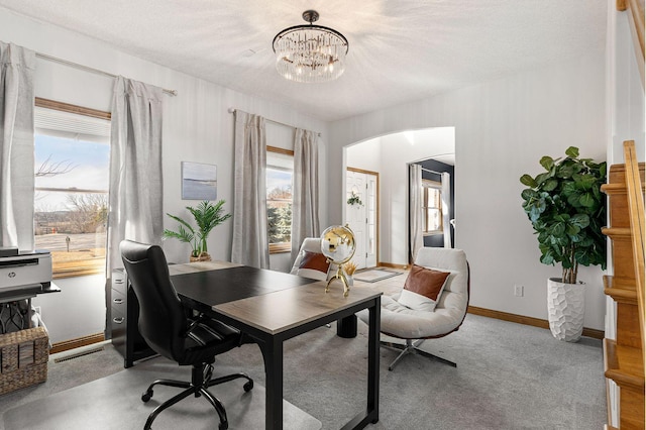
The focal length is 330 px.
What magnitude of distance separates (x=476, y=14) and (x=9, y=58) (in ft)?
12.4

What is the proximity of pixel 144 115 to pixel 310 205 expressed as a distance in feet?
8.63

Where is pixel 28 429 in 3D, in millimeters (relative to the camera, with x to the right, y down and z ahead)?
(-1676, 1222, 1859)

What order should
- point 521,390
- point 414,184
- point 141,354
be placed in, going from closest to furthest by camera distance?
point 521,390 < point 141,354 < point 414,184

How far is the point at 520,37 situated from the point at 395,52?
113 cm

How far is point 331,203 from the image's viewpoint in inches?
228

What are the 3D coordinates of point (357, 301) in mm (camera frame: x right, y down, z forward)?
(196, 486, 1840)

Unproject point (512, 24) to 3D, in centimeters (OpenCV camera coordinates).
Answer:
(162, -163, 280)

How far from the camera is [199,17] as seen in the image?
2.74 m

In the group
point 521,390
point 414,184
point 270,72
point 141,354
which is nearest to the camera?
point 521,390

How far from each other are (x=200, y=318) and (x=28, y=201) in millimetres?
2089

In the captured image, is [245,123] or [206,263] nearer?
[206,263]

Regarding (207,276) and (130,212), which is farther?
(130,212)

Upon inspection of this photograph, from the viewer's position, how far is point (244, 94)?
446 cm

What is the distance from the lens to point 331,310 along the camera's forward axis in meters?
1.67

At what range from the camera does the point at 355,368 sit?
2.62 m

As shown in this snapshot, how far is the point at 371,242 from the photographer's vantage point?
7.32 meters

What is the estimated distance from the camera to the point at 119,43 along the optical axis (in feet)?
10.4

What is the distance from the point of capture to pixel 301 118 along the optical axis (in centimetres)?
530

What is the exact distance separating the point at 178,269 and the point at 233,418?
1350 mm

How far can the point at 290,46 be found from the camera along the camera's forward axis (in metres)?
2.78

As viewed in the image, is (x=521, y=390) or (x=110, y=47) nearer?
(x=521, y=390)

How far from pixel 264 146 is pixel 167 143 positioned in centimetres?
132
